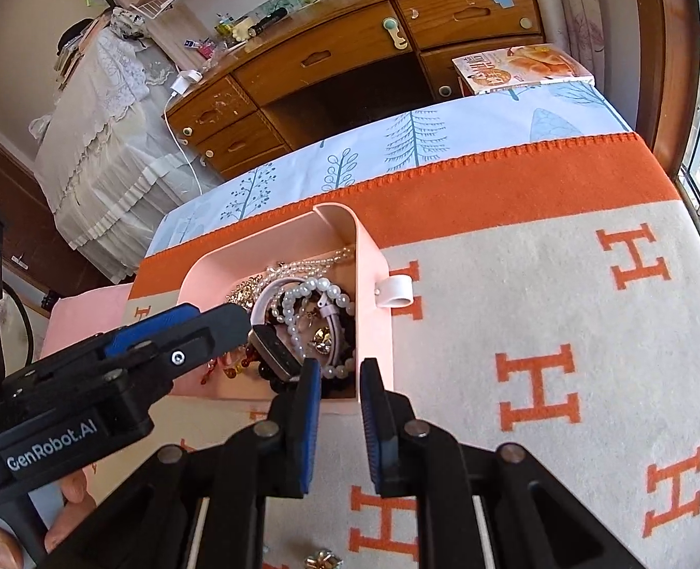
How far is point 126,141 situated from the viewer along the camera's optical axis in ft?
2.866

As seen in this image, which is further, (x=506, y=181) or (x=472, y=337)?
(x=506, y=181)

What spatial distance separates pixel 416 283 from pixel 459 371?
0.066 metres

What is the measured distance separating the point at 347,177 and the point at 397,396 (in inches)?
9.64

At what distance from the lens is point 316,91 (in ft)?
3.404

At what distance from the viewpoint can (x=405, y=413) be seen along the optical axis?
89 mm

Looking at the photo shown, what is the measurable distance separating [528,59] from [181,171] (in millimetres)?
1187

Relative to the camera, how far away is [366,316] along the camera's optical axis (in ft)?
0.540

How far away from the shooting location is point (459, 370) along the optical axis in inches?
6.66

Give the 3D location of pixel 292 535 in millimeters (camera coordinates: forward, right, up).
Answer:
(157, -36, -164)

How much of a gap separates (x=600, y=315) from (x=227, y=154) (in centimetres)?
116.3

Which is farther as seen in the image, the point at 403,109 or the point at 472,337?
the point at 403,109

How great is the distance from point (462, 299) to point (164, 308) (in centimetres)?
33.8

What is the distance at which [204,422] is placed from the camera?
233 millimetres

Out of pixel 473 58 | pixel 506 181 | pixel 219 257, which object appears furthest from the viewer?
pixel 473 58

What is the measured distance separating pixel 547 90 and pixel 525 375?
0.938 ft

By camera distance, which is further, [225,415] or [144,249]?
[144,249]

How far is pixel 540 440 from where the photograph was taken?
12.9cm

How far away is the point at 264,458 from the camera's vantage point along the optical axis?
2.79 inches

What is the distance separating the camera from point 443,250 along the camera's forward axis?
0.689 ft

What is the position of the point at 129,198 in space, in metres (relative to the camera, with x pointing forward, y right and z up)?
(1.119, -0.976, 0.384)

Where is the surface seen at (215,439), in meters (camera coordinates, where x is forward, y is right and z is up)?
(0.220, -0.109, -0.127)

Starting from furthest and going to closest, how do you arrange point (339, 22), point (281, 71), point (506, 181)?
point (281, 71) > point (339, 22) > point (506, 181)
